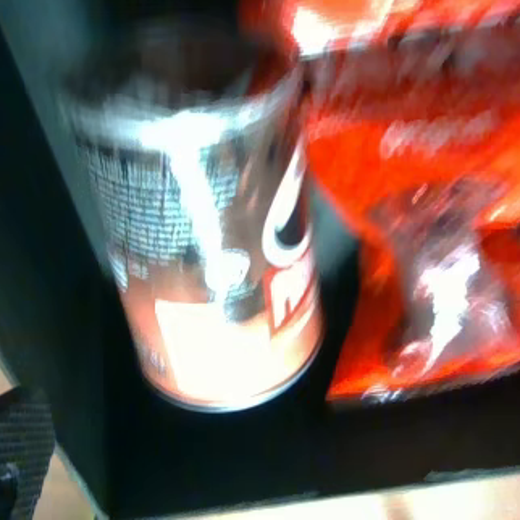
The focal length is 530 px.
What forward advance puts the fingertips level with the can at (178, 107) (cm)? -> Looks like 4cm.
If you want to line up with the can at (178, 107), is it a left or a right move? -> Left, I think.
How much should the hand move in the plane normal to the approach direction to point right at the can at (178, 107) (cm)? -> You'd move 2cm to the left and 5cm up.
